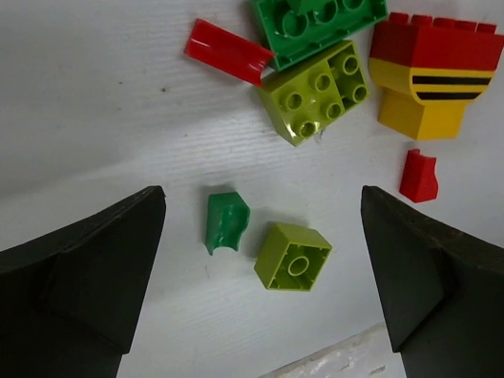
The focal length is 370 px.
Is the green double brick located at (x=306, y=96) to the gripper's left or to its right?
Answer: right
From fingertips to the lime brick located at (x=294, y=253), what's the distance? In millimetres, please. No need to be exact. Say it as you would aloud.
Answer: seventy-two millimetres
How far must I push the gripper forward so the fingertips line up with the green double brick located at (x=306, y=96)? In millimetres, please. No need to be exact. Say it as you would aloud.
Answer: forty-eight millimetres
